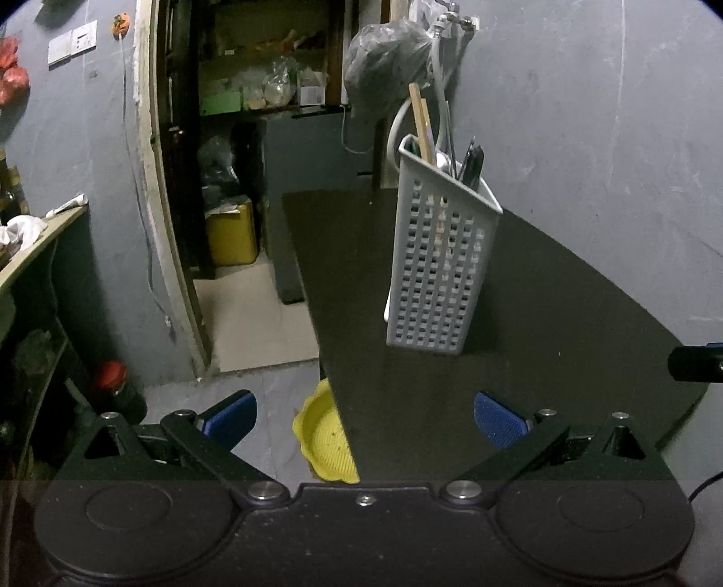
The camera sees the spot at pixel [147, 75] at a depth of 588 millimetres.
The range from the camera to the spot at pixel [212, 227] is 1663 millimetres.
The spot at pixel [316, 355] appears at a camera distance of 1336 millimetres.
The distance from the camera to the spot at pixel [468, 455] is 218 millimetres.
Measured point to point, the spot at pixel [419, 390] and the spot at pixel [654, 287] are 424 millimetres apart.
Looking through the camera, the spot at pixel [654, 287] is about 375 millimetres away.
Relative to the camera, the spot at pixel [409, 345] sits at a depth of 307 millimetres.
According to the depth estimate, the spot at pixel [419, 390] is 269 millimetres from the camera.
